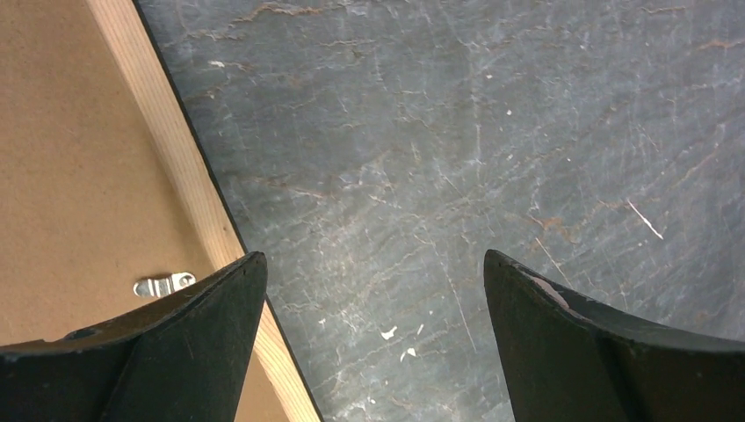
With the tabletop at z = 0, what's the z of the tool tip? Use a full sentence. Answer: The fingertips are 6.1cm off the tabletop.
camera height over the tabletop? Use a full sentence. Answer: The camera is 18.8cm above the tabletop.
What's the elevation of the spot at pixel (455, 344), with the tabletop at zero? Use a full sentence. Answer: Relative to the tabletop, the height of the spot at pixel (455, 344) is 0.0cm.
